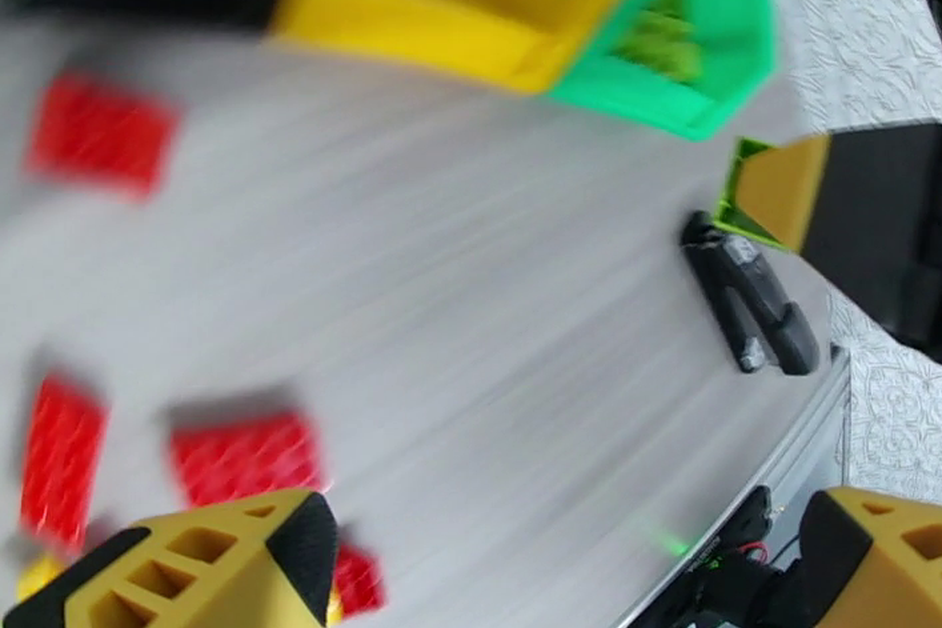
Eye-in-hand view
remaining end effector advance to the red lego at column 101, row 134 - 8 centimeters.
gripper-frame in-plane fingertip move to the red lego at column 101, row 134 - 15 centimeters left / 6 centimeters up.
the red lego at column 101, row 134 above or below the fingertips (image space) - Above.
